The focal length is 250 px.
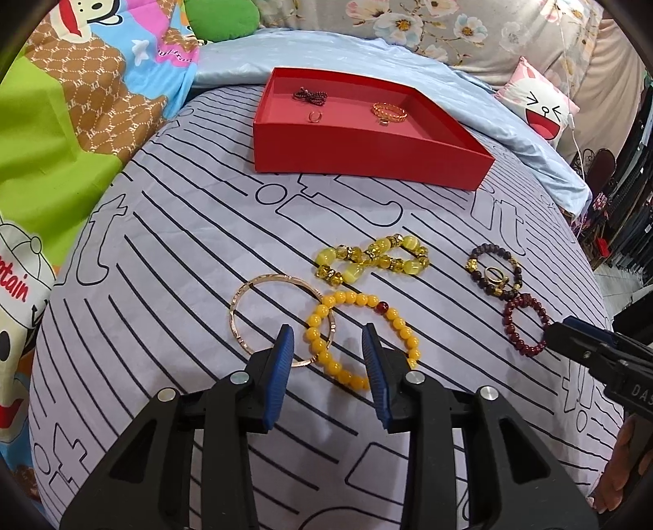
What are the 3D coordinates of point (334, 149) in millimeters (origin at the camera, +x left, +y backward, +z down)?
(-6, -192, -96)

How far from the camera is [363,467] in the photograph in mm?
98

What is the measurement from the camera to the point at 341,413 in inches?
4.52

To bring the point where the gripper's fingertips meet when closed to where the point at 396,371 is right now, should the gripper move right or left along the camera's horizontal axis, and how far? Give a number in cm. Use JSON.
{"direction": "right", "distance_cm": 2.5}

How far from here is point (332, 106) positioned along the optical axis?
320mm

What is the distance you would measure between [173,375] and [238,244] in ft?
0.312

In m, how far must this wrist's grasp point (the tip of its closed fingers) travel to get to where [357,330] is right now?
0.023

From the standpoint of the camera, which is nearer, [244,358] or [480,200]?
[244,358]

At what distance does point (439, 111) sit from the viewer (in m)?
0.285

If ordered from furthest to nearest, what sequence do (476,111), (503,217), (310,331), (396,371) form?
1. (476,111)
2. (503,217)
3. (310,331)
4. (396,371)

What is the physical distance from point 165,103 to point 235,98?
11.4cm

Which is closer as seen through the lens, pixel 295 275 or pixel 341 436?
pixel 341 436

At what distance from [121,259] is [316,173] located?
179 mm

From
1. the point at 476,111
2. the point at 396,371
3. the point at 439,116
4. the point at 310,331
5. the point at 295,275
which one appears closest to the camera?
the point at 396,371

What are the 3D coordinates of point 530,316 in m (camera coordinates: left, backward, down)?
(-0.183, -0.167, 0.047)

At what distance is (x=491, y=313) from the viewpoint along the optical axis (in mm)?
163

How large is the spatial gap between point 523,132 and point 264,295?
83.4cm

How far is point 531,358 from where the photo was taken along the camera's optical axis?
0.471 ft

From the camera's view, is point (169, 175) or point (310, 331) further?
point (169, 175)

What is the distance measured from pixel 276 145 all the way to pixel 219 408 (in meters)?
0.185

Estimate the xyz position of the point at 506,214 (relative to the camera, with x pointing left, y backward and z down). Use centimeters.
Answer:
(-21.8, -24.3, -6.1)

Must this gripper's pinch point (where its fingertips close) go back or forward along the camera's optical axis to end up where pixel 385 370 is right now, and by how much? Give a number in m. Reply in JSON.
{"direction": "back", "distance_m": 0.047}

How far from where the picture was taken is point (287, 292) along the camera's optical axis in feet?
0.494

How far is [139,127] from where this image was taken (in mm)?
221

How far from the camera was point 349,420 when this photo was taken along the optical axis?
113 mm

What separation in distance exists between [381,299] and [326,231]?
0.204 feet

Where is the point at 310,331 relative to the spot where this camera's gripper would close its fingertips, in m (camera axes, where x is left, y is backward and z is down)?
(0.009, -0.005, 0.002)
